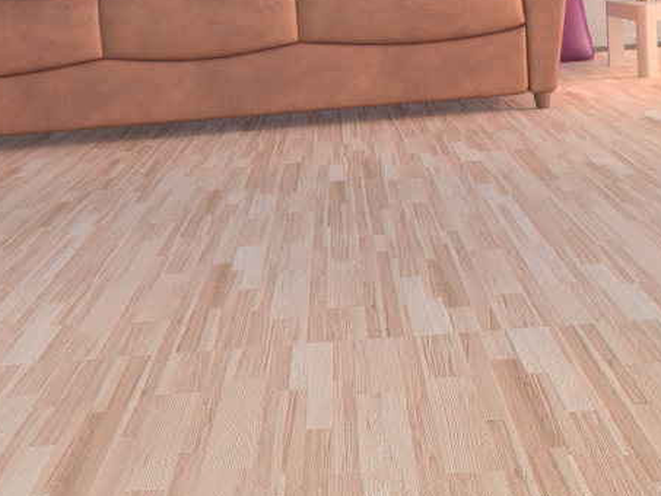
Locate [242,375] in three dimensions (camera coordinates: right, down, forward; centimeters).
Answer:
(-10, 15, 153)

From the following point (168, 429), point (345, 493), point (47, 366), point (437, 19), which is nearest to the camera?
point (345, 493)

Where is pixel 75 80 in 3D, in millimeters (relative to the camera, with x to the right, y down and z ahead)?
(-732, -478, 3663)

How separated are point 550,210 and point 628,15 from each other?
2282 millimetres

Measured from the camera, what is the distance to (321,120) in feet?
12.7

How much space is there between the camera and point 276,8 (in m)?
3.61

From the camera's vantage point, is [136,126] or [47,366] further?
[136,126]

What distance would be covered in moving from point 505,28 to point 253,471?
2.59 meters

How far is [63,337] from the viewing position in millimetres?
1748

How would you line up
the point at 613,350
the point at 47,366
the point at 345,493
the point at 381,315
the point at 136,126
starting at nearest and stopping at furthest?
1. the point at 345,493
2. the point at 613,350
3. the point at 47,366
4. the point at 381,315
5. the point at 136,126

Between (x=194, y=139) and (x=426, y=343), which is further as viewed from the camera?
(x=194, y=139)

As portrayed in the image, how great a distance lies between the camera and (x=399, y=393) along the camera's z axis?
4.69 feet

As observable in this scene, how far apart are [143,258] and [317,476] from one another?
1033mm

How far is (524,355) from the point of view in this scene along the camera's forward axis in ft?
5.01

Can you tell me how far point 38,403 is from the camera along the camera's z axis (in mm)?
1486

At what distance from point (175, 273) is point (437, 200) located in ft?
2.08

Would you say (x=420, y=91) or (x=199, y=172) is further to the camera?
(x=420, y=91)

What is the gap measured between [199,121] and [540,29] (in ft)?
3.67

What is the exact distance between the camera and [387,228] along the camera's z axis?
2277mm

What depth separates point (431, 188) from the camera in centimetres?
262

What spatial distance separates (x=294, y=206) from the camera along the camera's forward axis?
2.55 m

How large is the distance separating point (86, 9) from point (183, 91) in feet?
1.17

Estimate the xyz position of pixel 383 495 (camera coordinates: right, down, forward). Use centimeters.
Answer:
(5, 22, 117)
